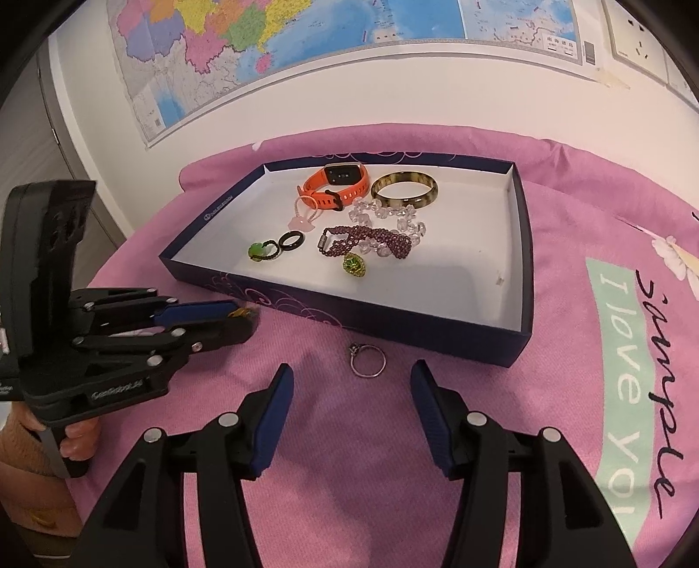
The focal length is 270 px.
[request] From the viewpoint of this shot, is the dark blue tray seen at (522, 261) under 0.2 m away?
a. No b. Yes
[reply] b. Yes
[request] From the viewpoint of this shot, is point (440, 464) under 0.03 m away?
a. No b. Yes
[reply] a. No
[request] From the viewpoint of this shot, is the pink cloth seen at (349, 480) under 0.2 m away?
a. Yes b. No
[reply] a. Yes
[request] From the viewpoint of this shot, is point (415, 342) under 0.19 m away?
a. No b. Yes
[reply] b. Yes
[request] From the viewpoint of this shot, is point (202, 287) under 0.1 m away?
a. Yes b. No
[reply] b. No
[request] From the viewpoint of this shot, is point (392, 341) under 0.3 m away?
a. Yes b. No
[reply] a. Yes
